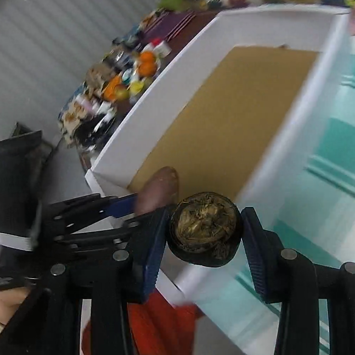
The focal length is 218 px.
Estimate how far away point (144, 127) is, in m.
0.440
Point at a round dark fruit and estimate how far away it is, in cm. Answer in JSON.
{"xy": [205, 229], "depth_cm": 10.5}
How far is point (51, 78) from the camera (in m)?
2.225
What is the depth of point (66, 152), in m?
2.244
